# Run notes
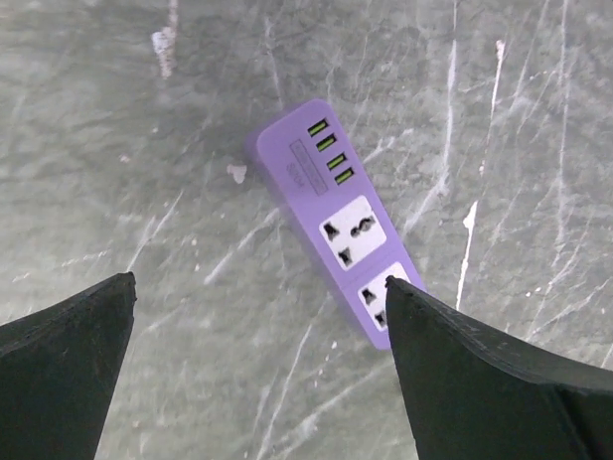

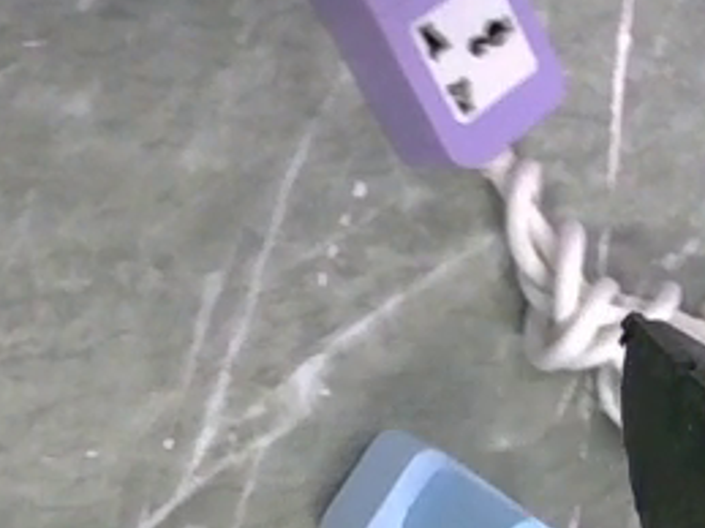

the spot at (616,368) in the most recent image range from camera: 38.1 centimeters
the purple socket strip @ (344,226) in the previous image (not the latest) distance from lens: 25.2 centimeters
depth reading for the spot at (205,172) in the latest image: 34.0 centimeters
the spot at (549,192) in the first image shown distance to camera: 34.9 centimeters
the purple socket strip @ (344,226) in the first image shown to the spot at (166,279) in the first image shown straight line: 10.9 centimeters
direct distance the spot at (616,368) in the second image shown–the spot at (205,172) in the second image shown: 14.6 centimeters
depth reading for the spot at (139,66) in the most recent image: 32.7 centimeters
